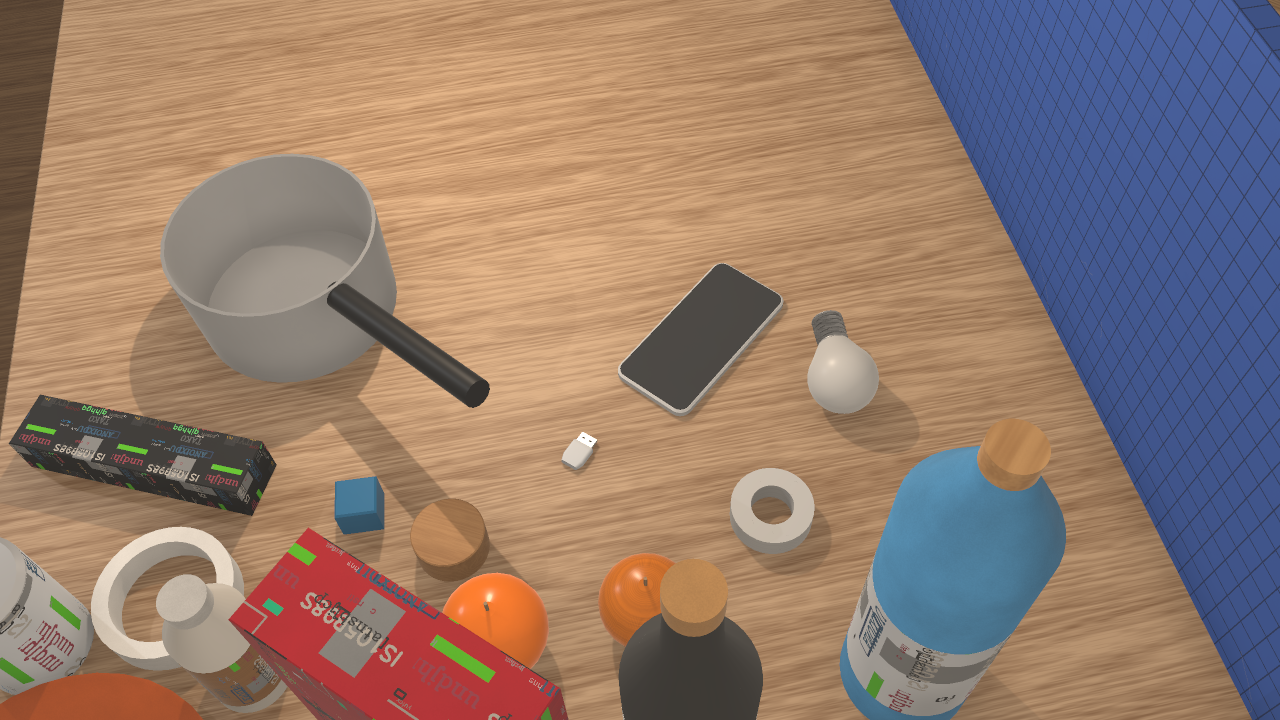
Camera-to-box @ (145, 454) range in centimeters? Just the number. 84.3
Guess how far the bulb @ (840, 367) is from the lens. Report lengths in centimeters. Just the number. 85.3
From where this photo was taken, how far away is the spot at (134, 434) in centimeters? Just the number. 85.3
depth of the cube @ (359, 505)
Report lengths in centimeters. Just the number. 82.2
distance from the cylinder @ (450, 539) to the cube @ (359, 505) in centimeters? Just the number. 7.5
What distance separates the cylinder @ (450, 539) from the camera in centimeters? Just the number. 80.8
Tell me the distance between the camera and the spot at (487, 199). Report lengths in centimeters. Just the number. 103.1
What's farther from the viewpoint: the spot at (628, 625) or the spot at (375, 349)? spot at (375, 349)
